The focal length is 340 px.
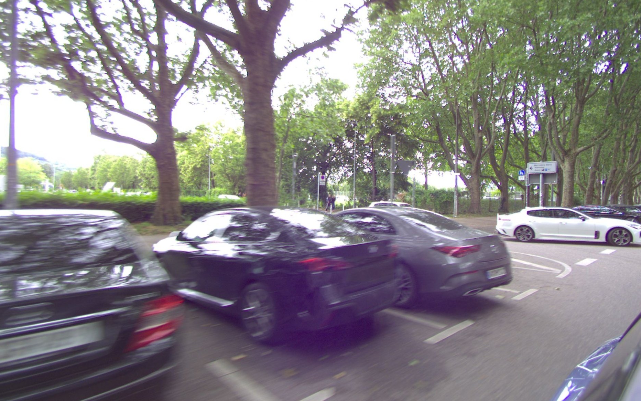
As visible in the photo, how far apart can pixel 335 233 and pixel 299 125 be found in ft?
54.8

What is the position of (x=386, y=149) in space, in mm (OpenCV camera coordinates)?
(6362, -4767, 33234)

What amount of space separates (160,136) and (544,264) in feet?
43.1

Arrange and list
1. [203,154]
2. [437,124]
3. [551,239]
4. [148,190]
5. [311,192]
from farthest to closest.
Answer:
[203,154] → [311,192] → [437,124] → [148,190] → [551,239]

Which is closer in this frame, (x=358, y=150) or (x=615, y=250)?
(x=615, y=250)

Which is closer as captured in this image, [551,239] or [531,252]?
[531,252]

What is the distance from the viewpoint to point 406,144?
3022cm

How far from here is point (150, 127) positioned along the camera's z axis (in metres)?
13.0

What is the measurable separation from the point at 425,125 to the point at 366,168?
7366 mm

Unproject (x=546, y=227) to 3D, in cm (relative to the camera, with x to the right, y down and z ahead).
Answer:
(889, 102, 1359)

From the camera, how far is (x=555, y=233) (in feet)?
44.1

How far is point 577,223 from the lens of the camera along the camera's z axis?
13051mm

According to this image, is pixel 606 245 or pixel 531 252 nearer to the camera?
pixel 531 252

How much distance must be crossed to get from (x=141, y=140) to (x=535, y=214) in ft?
52.2

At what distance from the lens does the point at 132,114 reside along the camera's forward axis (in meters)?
13.9

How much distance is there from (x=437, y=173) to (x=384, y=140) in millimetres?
12205

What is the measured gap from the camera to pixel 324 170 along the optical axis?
3900 cm

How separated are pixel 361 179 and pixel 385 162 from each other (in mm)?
3137

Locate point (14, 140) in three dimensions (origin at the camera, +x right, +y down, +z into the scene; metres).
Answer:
(-8.88, -1.66, 9.70)

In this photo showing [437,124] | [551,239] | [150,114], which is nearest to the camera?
[551,239]

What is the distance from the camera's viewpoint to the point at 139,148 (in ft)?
43.3

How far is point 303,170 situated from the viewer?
32.6m

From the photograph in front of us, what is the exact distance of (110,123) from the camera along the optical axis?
1902cm
